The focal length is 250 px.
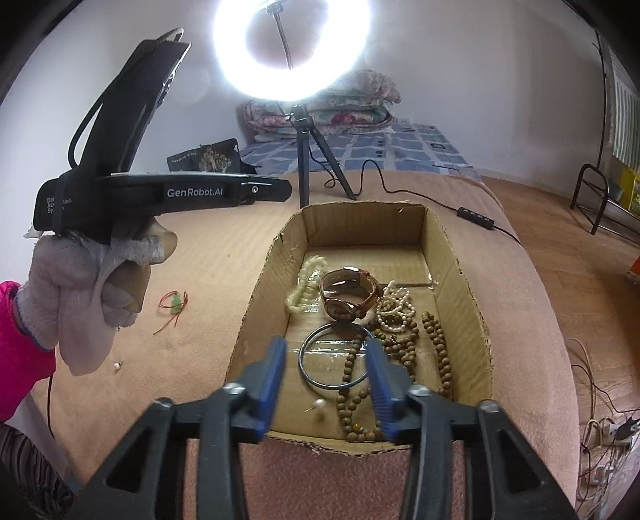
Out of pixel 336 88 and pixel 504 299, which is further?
pixel 336 88

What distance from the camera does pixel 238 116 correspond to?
101.5 cm

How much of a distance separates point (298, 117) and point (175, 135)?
26.52 inches

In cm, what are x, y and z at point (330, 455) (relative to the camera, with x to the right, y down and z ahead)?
(0.7, 13.6, 15.3)

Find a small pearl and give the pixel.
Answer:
(117, 365)

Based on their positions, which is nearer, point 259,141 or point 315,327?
point 315,327

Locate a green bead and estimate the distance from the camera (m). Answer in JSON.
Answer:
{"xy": [173, 306], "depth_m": 0.288}

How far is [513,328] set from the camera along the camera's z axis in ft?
0.679

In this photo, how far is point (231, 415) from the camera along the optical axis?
6.6 centimetres

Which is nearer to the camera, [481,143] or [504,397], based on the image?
[504,397]

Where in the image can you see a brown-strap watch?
[348,294]

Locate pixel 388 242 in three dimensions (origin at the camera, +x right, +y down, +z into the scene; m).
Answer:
(0.088, -0.047, 0.316)

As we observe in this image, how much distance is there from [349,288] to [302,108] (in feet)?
1.011

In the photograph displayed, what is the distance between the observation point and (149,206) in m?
0.085

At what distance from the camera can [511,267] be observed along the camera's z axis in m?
0.274

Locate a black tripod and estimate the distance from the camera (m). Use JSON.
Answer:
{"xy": [304, 160], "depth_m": 0.377}

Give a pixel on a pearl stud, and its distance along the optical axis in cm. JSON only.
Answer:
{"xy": [319, 405], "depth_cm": 18.0}

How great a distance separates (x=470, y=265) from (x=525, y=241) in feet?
2.923

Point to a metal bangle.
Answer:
[308, 378]

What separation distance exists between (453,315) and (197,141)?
1070 mm

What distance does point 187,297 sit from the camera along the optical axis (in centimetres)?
30.1

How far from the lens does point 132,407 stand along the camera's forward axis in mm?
184

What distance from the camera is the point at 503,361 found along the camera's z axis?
0.603 feet
